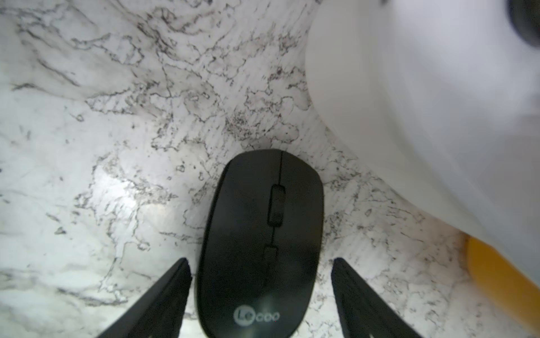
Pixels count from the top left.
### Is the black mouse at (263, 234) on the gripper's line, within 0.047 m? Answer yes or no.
Yes

